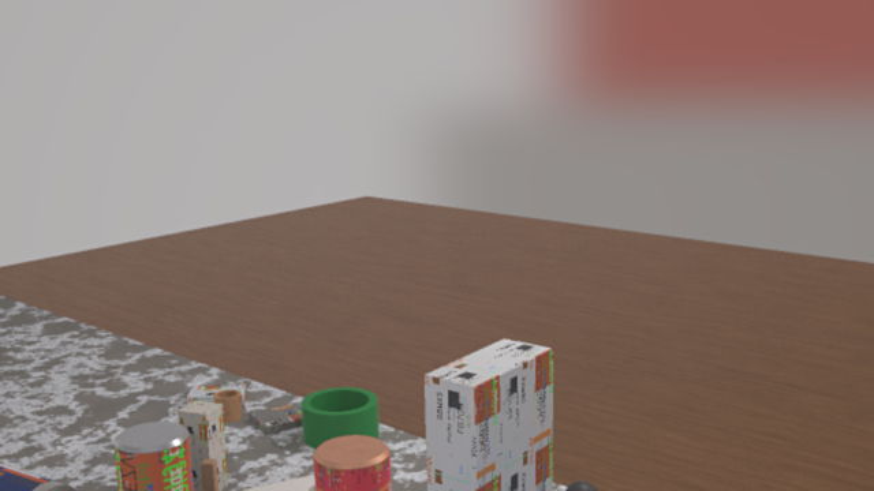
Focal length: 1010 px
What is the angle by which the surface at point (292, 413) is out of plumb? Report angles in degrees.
Approximately 89 degrees
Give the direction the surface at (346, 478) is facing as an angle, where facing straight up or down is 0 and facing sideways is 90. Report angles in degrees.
Approximately 90 degrees
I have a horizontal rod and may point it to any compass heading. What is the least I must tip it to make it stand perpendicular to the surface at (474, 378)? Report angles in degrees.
Approximately 89 degrees
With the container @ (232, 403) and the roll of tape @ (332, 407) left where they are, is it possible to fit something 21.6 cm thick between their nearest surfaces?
No
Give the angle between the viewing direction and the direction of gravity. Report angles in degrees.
Approximately 78 degrees
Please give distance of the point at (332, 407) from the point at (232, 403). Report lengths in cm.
Approximately 13.6 cm
